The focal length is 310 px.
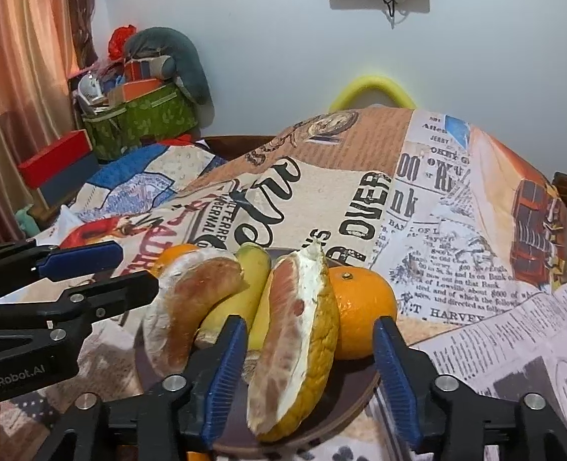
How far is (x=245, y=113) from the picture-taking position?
62.28 inches

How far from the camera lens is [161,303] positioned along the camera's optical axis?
7.38 inches

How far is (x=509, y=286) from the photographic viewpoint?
232mm

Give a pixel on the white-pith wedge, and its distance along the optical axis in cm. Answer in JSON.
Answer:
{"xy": [187, 308], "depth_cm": 20.1}

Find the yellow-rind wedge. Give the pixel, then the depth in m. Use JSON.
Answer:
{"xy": [297, 348], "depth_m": 0.148}

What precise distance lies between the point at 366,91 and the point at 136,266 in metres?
1.240

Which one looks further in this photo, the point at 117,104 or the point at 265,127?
the point at 265,127

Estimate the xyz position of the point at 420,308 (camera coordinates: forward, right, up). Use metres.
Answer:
(0.231, 0.112, -0.064)

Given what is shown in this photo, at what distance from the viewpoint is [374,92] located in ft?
3.995

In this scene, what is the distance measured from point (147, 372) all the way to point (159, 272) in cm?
7.8

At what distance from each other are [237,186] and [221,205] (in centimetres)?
10.4

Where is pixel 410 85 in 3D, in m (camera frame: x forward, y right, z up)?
(1.143, 0.525, 0.627)

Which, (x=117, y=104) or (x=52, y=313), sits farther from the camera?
(x=117, y=104)

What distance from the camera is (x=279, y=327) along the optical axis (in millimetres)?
165

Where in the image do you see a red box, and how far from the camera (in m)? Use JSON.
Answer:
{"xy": [57, 163], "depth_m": 0.858}

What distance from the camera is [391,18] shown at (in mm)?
992

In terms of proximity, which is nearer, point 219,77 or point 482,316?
point 482,316

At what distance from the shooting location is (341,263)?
12.06 inches

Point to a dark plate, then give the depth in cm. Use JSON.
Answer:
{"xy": [352, 411], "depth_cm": 15.6}

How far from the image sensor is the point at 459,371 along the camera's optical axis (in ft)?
0.576

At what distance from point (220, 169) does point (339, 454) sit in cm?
54.5
